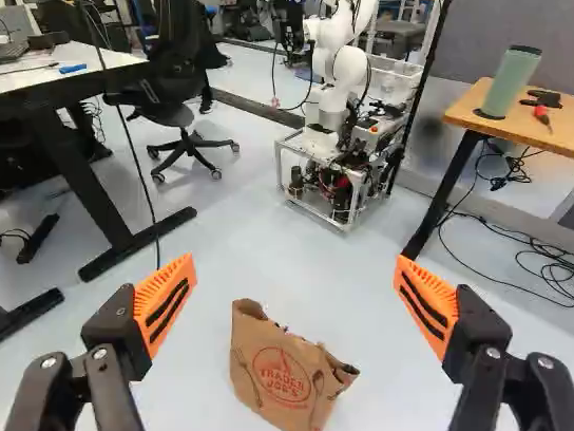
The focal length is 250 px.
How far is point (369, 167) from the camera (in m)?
1.142
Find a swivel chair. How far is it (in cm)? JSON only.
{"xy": [174, 105], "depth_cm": 155.6}
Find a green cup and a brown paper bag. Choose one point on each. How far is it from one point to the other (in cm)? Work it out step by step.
Green cup: pixel (510, 81), depth ≈ 69.3 cm
Brown paper bag: pixel (287, 377), depth ≈ 69.8 cm
Difference across the image ≈ 103.7 cm
Depth difference = 69.8 - 69.3 = 0.5 cm
Total distance = sqrt(difference across the image^2 + depth difference^2) = sqrt(103.7^2 + 0.5^2) = 103.7 cm
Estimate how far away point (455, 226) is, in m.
1.405
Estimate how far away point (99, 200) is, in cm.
97.1
